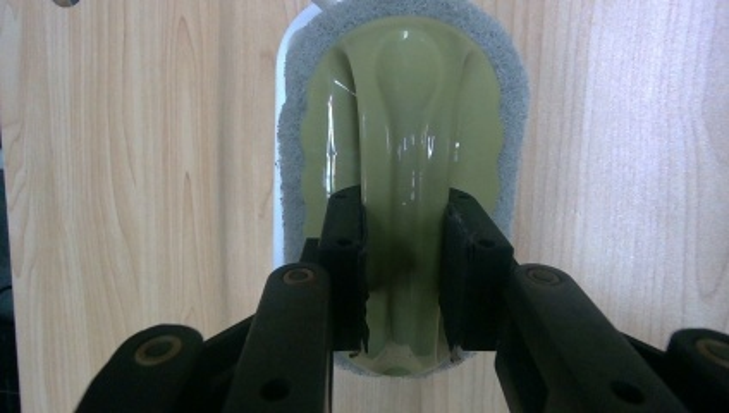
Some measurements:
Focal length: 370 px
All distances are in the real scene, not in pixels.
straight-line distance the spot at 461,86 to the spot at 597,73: 107 mm.
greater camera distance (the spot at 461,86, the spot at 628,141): The spot at 628,141.
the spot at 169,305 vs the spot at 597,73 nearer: The spot at 597,73.
